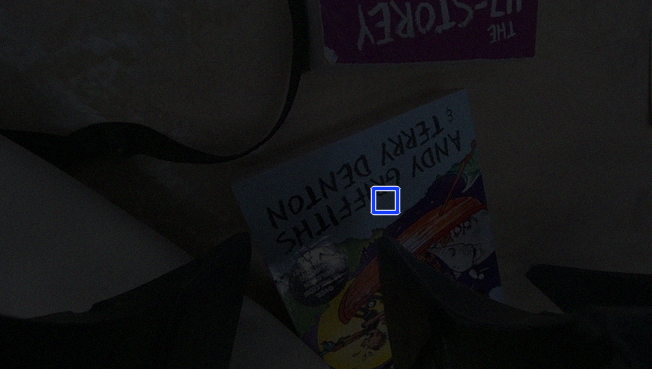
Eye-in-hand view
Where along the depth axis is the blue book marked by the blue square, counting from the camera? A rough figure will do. 170 millimeters
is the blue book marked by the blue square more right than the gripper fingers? yep
